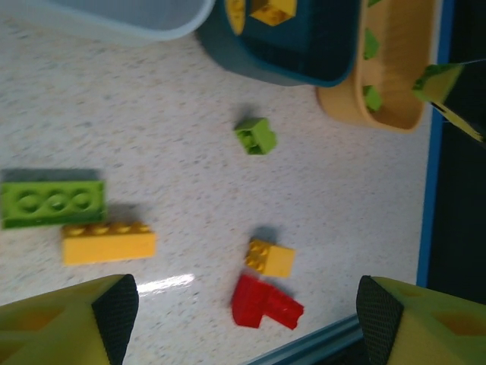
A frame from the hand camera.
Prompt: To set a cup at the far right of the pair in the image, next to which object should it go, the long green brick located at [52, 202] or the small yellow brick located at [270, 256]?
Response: The small yellow brick

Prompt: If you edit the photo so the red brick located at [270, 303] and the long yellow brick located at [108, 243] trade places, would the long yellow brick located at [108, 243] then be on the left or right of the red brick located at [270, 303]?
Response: Right

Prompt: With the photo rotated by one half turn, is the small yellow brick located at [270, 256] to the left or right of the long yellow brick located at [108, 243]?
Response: Left

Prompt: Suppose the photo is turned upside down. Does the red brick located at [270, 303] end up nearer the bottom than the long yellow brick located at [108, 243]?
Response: No

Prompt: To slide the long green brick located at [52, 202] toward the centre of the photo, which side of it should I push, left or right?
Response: Left

